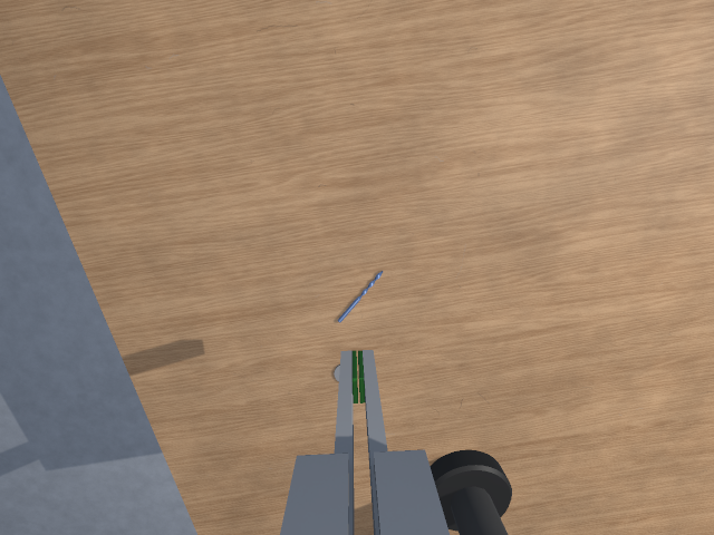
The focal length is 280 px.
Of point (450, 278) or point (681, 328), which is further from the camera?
point (681, 328)

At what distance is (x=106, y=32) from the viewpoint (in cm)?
18.9

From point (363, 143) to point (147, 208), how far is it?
0.578 feet

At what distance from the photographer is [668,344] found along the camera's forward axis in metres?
0.27

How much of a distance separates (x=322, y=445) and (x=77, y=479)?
1600mm

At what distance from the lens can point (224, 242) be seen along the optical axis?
0.23 metres

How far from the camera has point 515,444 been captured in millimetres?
294

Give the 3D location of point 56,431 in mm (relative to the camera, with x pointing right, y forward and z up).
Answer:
(-1186, 1103, -649)

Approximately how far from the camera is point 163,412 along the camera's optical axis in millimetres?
269

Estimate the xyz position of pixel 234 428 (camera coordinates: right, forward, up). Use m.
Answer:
(-0.121, 0.277, -0.159)

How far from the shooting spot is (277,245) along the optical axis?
23.1 centimetres

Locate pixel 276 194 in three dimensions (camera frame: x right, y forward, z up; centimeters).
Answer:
(-6.4, 22.0, 5.8)

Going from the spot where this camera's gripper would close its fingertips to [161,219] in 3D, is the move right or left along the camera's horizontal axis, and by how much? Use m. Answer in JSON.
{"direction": "left", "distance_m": 0.156}

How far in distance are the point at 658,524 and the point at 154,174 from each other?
649 millimetres

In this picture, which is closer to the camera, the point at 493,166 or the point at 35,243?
the point at 493,166

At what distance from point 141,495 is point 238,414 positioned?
4.892 ft

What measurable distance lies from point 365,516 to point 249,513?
0.420 ft

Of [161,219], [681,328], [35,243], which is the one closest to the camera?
[161,219]

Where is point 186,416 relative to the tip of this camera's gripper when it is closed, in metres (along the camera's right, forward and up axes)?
(-0.165, 0.116, -0.092)

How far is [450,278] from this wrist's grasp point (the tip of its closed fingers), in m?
0.13

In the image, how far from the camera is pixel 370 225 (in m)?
0.23

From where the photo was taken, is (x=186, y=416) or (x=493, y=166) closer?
(x=493, y=166)

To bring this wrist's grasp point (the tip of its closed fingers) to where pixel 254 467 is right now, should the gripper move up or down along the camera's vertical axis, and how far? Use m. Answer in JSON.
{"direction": "down", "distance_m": 0.156}

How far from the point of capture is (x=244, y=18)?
190mm

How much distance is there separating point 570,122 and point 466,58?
94mm

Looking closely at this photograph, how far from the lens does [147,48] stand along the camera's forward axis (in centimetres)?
19.2

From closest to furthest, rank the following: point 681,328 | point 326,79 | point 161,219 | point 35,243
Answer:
point 326,79 → point 161,219 → point 681,328 → point 35,243
